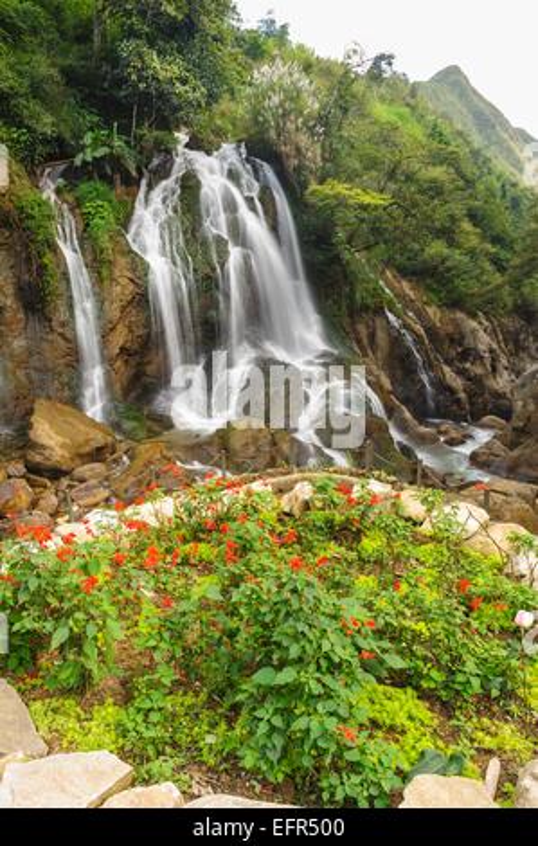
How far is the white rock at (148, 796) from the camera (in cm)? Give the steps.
Endpoints: (103, 802), (184, 802)
Real size ≈ 37.3 cm
Apparent size = 184 - 103 = 81 px
Focal length ≈ 630 px
Distance = focal length · real size / apparent size = 630 · 37.3 / 81 = 290.1 cm
